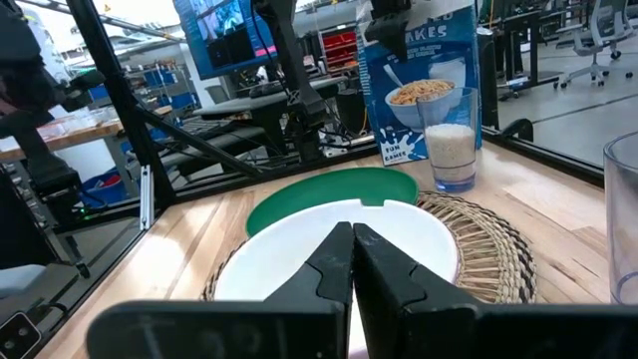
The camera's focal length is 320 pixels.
Relative to the gripper, where exactly is the white bowl near (269,259): left/right, above/below, ahead/behind?
A: 62 mm right; 122 mm down; 166 mm forward
B: 62 mm left; 122 mm up; 166 mm forward
C: 62 mm left; 122 mm down; 166 mm forward
D: 62 mm right; 122 mm up; 166 mm forward
Answer:
C
